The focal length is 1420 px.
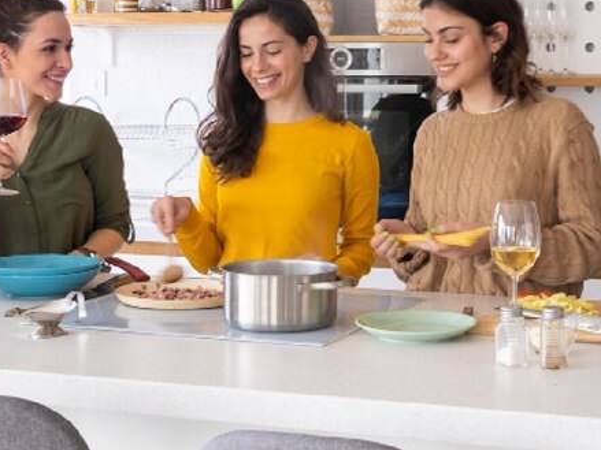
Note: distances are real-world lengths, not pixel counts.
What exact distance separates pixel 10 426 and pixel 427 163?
1.44 m

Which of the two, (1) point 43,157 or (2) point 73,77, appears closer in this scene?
(1) point 43,157

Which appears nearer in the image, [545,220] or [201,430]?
[201,430]

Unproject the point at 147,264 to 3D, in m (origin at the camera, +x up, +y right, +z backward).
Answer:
(-0.13, -0.50, -4.71)

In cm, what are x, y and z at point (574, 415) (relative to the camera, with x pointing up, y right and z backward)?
(-25, 36, -186)

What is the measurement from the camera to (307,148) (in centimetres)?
320

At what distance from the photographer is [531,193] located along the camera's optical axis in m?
3.02

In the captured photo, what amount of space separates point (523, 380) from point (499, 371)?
7cm

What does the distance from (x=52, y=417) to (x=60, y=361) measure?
0.92 feet

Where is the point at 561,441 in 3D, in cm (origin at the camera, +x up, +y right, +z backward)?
(-29, 34, -187)

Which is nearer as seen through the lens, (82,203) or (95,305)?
(95,305)

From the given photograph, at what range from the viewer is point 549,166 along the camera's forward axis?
3014mm

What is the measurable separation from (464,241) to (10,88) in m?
0.95

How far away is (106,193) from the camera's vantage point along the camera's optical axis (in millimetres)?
3348

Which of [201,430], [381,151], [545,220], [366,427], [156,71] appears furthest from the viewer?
[156,71]

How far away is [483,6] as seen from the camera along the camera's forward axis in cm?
307

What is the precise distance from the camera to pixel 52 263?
292cm

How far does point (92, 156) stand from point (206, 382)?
1.32 metres

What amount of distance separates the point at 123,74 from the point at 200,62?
34 centimetres

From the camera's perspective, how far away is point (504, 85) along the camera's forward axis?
10.2 ft

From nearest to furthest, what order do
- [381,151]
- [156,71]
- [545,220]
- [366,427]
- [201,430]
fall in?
[366,427] → [201,430] → [545,220] → [381,151] → [156,71]

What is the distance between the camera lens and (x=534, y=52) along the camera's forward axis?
15.5 feet

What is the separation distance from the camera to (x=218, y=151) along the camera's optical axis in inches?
127
